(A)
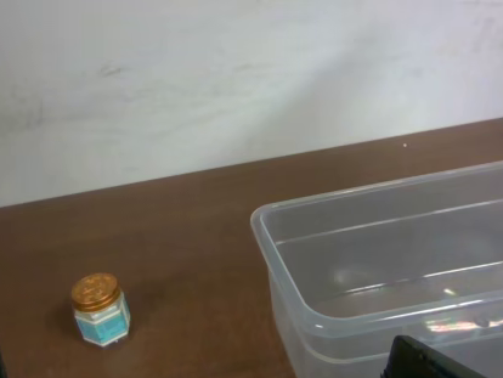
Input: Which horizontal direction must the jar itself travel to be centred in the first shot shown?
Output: right
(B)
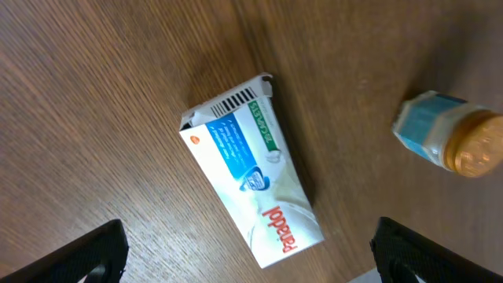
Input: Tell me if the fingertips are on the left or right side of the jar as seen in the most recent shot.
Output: left
